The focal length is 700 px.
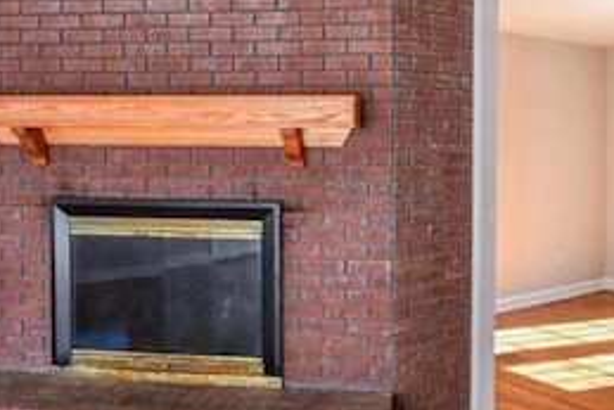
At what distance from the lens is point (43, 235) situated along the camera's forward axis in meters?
3.44

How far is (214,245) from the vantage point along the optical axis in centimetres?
323

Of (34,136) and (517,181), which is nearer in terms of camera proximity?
(34,136)

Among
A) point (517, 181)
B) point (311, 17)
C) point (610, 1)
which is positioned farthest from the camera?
point (517, 181)

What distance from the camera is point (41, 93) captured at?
335 cm

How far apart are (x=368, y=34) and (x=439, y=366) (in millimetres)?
1538

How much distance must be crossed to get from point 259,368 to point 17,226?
1321mm

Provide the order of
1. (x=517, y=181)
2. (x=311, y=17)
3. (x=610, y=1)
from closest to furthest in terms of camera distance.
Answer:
1. (x=311, y=17)
2. (x=610, y=1)
3. (x=517, y=181)

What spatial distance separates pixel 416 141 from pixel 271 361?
3.80ft

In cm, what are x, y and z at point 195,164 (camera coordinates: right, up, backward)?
(-48, 20, -325)

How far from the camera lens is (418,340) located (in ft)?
10.3

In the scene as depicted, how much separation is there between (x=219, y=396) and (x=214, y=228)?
0.71 meters

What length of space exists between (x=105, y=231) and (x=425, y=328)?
4.99 feet

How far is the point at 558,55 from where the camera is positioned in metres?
5.93

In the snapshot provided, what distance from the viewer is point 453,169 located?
3.18 m

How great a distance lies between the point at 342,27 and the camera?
297 cm

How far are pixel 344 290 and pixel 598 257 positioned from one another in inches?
171

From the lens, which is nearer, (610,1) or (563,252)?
(610,1)

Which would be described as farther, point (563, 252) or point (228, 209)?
point (563, 252)

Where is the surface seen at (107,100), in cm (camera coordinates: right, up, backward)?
(-82, 46, -306)

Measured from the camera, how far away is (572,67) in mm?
6034

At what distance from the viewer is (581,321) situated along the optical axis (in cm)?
546

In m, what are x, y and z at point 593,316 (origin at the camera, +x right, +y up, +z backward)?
(2.39, -0.91, -5.59)
